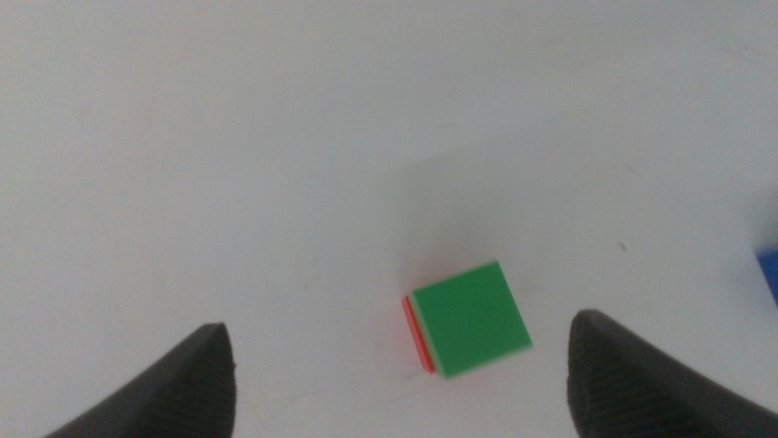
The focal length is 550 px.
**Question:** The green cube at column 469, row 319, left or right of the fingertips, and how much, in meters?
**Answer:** 0.036 m to the right

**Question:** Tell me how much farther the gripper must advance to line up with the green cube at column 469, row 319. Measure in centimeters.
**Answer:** 13.7 cm

